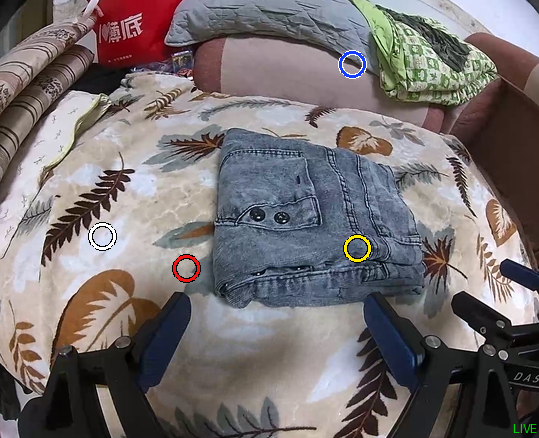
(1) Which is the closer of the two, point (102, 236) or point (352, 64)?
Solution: point (102, 236)
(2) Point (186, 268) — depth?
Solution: 20.8 cm
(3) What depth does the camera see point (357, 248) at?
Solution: 18.0 cm
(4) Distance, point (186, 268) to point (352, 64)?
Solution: 62.2 cm
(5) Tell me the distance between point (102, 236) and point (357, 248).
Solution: 27.2 cm
